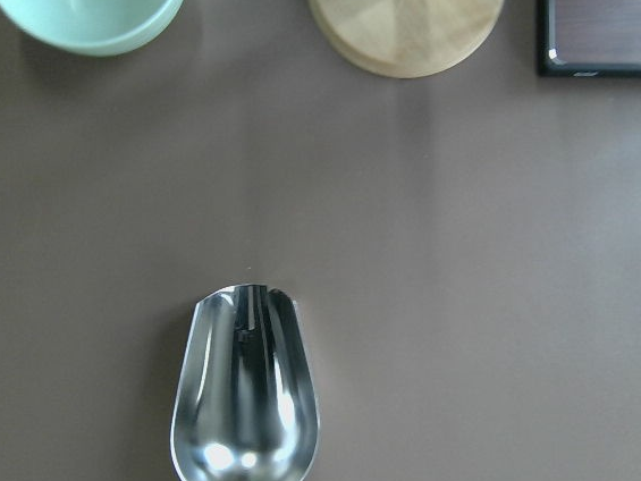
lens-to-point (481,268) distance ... 0.38 meters.
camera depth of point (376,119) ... 0.38 meters.
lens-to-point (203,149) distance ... 0.39 meters.
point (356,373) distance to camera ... 0.38 meters.
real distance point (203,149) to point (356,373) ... 0.20 meters.
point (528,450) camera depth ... 0.37 meters.
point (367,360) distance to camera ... 0.38 meters.
